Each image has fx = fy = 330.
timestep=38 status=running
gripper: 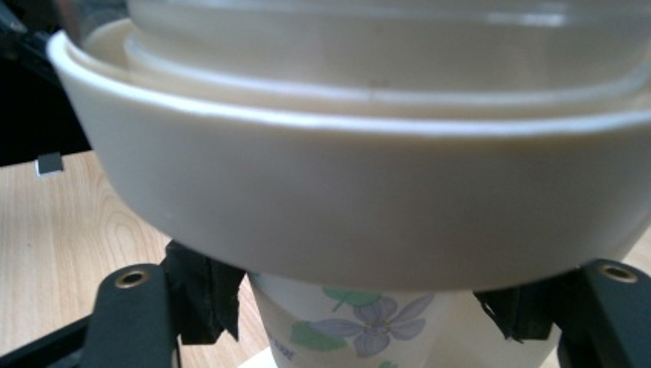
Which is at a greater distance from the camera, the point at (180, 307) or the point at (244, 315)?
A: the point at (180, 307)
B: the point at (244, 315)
B
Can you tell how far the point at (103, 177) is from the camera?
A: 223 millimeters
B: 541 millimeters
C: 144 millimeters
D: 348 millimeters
D
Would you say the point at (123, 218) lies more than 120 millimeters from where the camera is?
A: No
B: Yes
B
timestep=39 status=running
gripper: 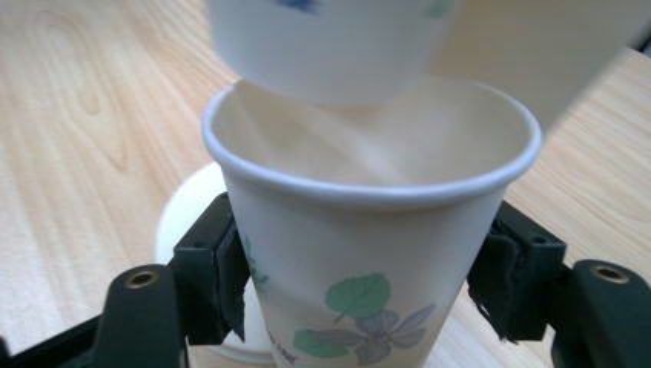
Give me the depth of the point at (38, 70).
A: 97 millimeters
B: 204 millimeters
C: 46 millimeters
B
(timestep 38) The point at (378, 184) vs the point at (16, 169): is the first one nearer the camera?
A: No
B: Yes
B
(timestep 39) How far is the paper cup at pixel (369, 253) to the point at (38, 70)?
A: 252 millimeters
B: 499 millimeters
A
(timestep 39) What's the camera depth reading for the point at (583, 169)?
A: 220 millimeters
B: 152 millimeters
A
